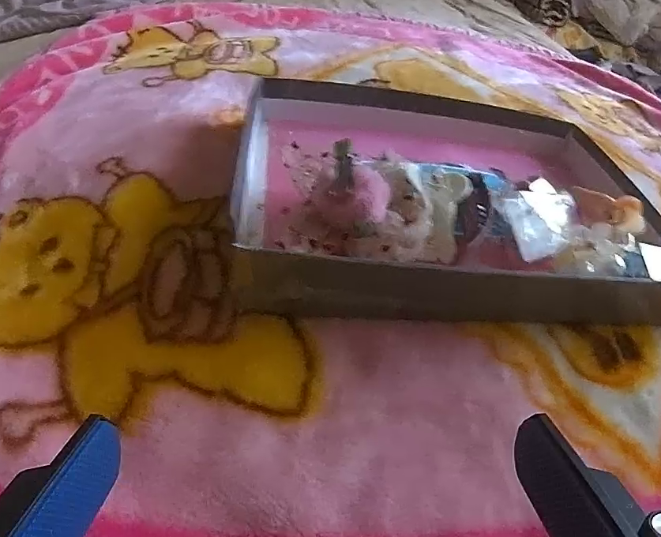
When the shallow grey box seen at (441, 299) and pixel (169, 149) are compared by distance to the camera, the closer is the shallow grey box seen at (441, 299).
The distance between the lens and pixel (143, 227) is 27.1 cm.
The nearer to the camera, of pixel (83, 273) and pixel (577, 73), is pixel (83, 273).
